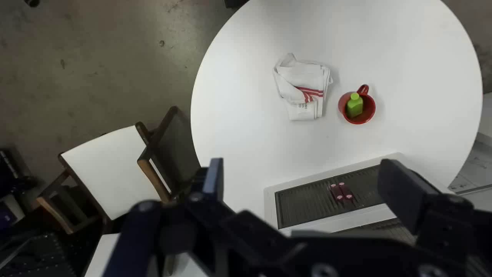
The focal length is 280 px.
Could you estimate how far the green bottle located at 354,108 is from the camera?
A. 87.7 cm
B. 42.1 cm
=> A
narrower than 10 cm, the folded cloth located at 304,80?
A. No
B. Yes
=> A
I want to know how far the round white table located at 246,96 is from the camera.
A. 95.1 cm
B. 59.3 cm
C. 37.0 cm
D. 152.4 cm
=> A
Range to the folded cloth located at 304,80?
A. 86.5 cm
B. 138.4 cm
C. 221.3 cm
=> A
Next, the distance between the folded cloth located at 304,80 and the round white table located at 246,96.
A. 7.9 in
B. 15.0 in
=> A
